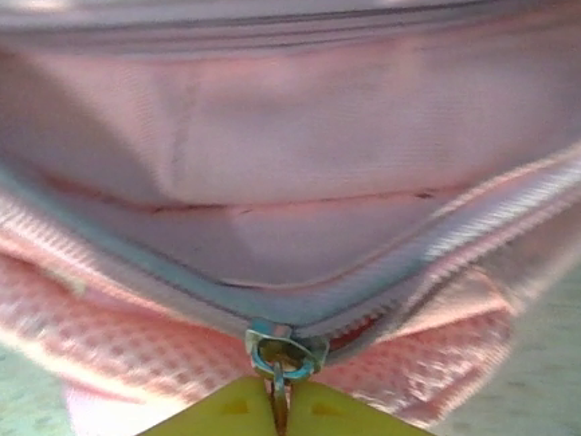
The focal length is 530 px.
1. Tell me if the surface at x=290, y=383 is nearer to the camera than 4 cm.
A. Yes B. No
B.
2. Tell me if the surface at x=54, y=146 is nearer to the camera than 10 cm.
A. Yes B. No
B.
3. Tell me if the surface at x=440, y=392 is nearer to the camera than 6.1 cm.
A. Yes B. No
B.
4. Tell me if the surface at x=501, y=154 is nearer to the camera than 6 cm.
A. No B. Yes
A.
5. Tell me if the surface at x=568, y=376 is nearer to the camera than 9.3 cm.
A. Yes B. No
B.
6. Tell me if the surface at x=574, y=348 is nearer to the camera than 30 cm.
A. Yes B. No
A.
